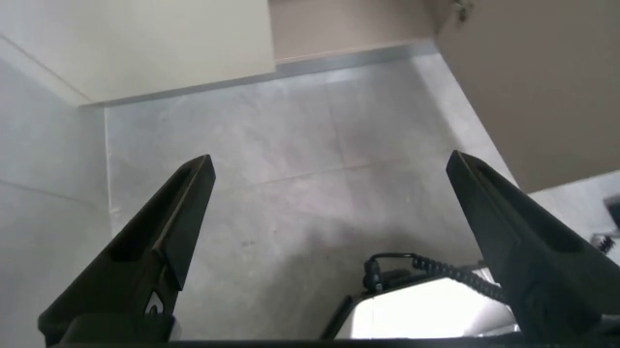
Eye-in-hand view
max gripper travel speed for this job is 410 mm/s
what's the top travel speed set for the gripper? the top travel speed is 410 mm/s.
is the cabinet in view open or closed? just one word open
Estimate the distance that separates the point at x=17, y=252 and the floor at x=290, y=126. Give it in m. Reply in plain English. From the point at x=17, y=252 to the floor at x=290, y=126 it is 0.565 m.
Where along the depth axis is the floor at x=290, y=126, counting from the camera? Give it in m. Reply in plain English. Seen from the camera, the floor at x=290, y=126 lies at a depth of 0.793 m.
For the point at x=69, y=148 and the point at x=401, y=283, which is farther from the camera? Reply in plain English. Of the point at x=69, y=148 and the point at x=401, y=283, the one sitting further away is the point at x=69, y=148.
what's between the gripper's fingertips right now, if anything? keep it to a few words nothing, they're empty
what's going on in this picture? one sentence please a black two-fingered gripper is over a grey tiled floor near a pale cabinet with its door open, and a white object with a coiled black cable shows at the bottom.
